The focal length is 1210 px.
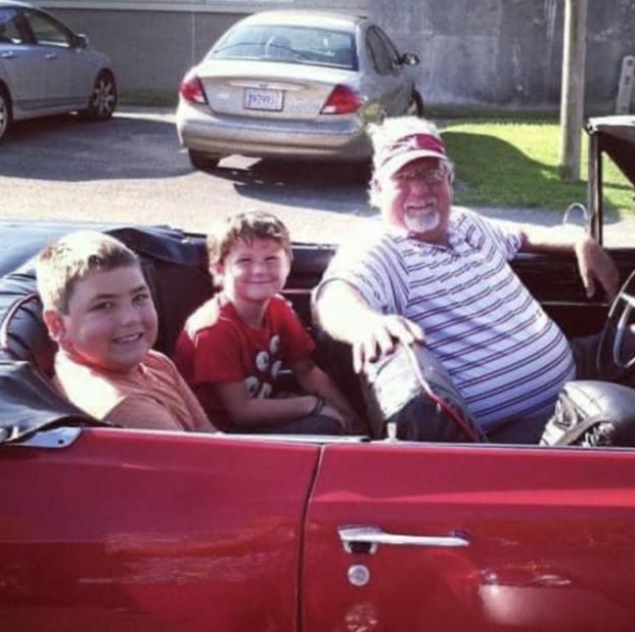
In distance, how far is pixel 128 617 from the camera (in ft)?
6.67

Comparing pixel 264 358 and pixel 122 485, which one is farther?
pixel 264 358

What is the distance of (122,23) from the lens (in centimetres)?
1740

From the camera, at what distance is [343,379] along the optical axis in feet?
10.4

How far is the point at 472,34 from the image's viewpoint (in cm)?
1586

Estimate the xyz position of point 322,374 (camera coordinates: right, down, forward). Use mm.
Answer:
(14, 156, 3218)

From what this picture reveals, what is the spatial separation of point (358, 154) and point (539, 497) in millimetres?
7886

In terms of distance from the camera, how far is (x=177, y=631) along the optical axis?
2033 mm

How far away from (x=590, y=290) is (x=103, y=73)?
404 inches

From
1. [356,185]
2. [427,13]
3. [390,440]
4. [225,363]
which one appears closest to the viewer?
[390,440]

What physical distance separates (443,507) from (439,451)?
124 millimetres

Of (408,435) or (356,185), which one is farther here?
(356,185)

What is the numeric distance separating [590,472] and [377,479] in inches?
14.7

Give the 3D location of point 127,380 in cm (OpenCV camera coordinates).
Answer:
(-39, 13, 251)

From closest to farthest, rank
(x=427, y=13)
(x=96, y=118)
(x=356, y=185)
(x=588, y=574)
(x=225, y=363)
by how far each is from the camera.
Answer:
(x=588, y=574)
(x=225, y=363)
(x=356, y=185)
(x=96, y=118)
(x=427, y=13)

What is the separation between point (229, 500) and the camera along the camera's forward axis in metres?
2.06

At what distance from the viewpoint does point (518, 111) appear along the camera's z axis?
15.3 metres

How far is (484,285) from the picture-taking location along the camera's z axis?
3.25 meters

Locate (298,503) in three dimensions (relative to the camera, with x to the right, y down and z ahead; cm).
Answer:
(-3, 32, 204)

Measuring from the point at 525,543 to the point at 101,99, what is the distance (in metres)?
11.9

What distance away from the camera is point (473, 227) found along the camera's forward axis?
351cm

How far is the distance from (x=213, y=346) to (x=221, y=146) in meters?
6.93

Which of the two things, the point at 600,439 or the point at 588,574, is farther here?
the point at 600,439
